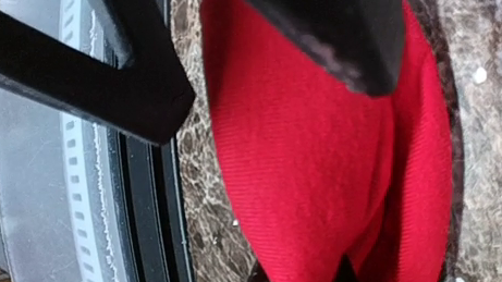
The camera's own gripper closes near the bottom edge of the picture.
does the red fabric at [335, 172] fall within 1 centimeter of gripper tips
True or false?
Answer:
false
